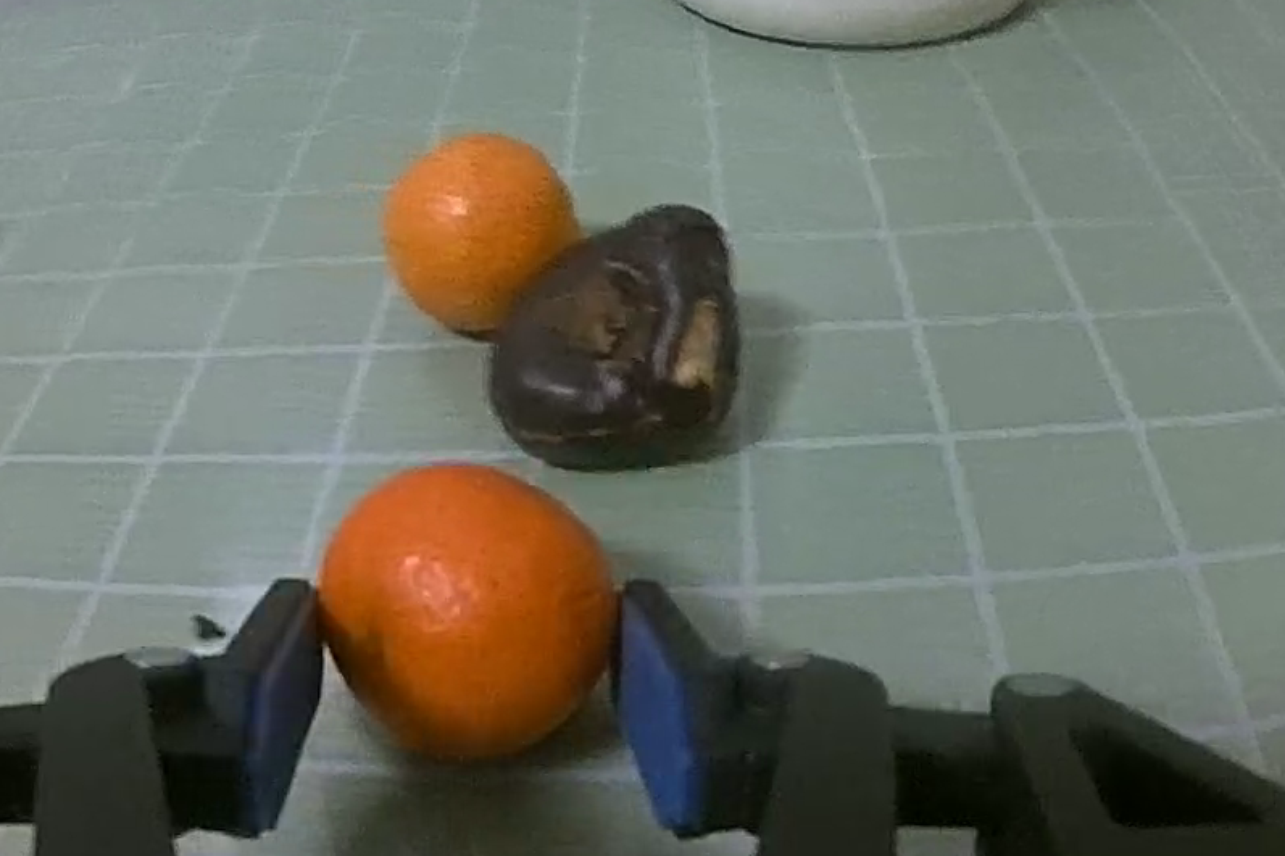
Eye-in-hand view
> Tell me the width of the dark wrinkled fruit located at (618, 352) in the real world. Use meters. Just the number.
0.043
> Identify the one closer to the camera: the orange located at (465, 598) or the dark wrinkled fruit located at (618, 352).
orange
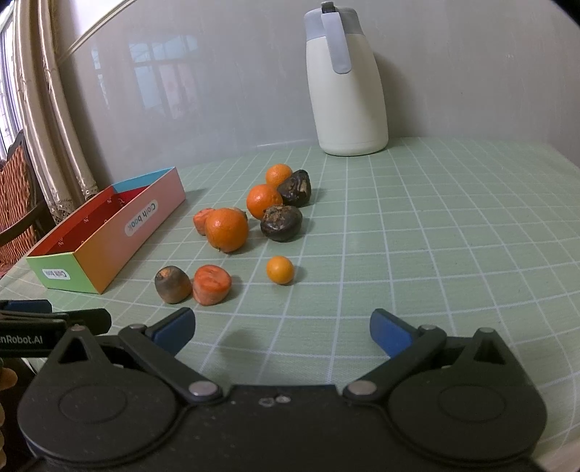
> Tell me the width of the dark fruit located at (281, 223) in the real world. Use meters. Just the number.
0.038
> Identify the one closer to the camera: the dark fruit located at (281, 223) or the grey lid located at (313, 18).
dark fruit
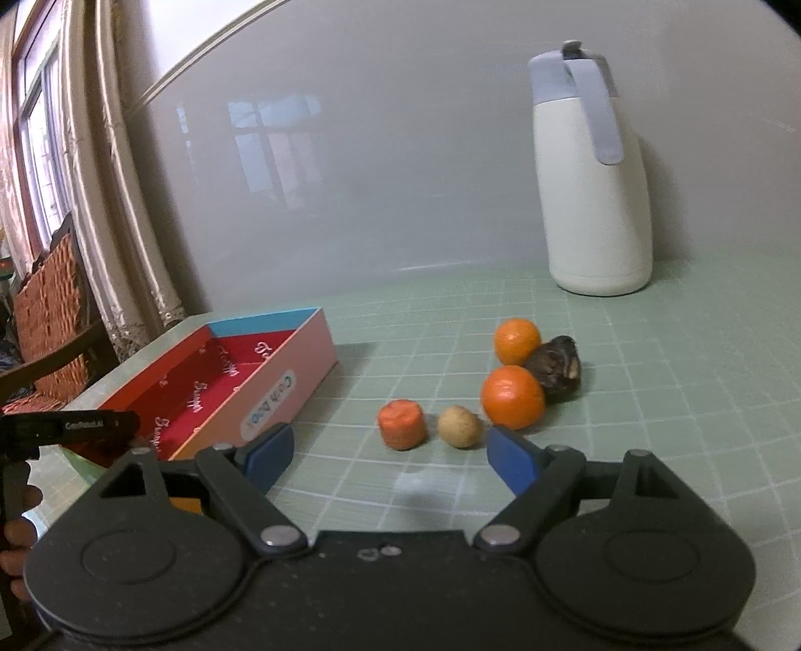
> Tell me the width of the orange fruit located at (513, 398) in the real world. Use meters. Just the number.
0.036
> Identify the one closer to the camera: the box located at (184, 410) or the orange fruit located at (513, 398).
orange fruit
